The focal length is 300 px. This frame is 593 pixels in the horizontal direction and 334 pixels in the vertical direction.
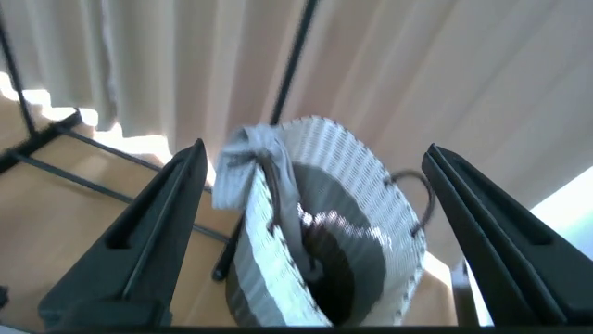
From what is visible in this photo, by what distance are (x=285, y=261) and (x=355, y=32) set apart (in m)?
0.57

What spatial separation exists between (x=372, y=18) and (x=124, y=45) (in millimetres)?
688

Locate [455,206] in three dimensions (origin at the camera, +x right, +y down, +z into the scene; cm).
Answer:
(8.5, 2.0, 15.8)

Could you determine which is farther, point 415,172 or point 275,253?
point 415,172

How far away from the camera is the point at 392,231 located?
2.157 feet

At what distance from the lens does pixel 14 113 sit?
1006 millimetres

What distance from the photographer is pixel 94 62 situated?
894 mm

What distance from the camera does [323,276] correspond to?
2.991 ft

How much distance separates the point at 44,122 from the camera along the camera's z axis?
3.340ft

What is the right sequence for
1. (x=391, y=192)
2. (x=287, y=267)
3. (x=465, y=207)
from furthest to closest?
1. (x=391, y=192)
2. (x=287, y=267)
3. (x=465, y=207)

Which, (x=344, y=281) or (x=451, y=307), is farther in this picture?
(x=451, y=307)

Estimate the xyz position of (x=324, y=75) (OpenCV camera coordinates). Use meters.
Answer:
(0.082, -0.251, 0.816)

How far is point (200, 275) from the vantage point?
83.5cm

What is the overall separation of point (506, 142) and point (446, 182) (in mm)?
876

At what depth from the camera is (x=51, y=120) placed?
1.04 m

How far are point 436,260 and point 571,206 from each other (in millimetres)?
454

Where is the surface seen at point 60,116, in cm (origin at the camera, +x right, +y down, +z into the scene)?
(-82.0, -18.2, 104.5)

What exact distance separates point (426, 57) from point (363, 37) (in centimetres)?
16.5

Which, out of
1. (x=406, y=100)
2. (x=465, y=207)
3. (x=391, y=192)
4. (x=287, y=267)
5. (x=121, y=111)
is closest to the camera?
(x=465, y=207)

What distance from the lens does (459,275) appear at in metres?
1.07

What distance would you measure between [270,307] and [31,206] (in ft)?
2.47

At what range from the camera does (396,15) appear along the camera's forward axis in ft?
2.25
